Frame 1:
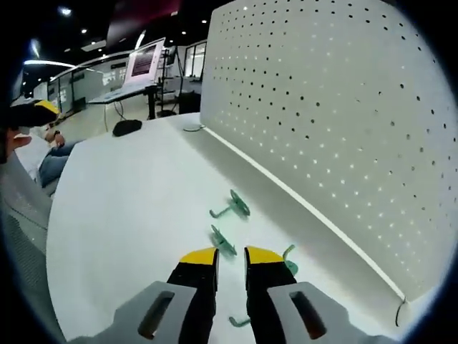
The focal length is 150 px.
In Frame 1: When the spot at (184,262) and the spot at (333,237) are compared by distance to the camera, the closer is the spot at (184,262).
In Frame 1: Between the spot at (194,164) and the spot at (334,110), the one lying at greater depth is the spot at (194,164).
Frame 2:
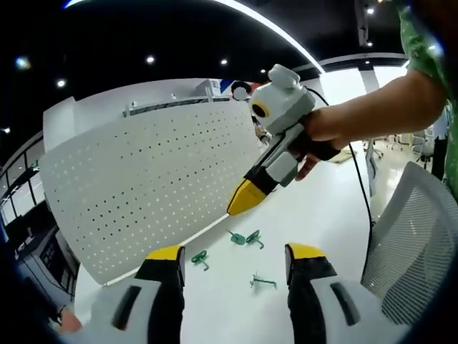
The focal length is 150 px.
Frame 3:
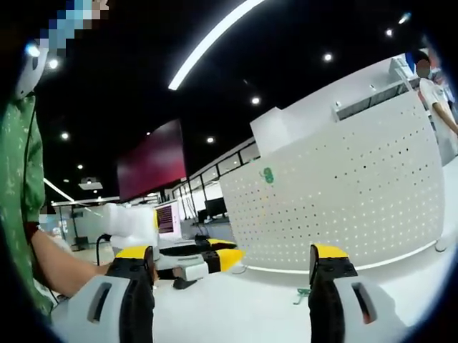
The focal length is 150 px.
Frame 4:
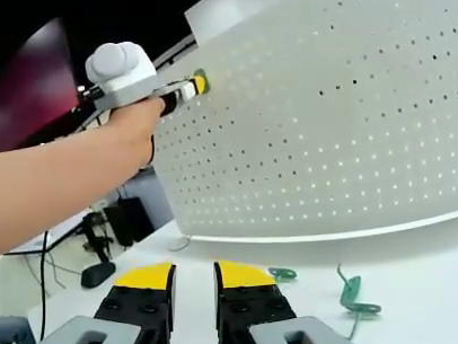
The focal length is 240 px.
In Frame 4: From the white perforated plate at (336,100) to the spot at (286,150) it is 10.9 centimetres.
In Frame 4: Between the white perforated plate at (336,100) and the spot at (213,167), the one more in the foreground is the white perforated plate at (336,100).
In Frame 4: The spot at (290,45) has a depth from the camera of 29.1 centimetres.
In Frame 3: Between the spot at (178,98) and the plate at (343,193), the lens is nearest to the plate at (343,193).
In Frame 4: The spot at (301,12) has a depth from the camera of 26.1 centimetres.
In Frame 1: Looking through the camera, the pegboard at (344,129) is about 14.3 centimetres away.
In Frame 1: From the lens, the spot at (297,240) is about 17.5 centimetres away.
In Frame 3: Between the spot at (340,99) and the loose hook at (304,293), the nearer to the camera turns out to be the loose hook at (304,293).
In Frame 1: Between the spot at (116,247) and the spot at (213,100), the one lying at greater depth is the spot at (213,100).
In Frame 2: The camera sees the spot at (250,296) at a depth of 19.9 centimetres.
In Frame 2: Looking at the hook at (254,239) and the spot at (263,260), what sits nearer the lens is the spot at (263,260).
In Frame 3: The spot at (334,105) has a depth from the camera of 160.0 centimetres.
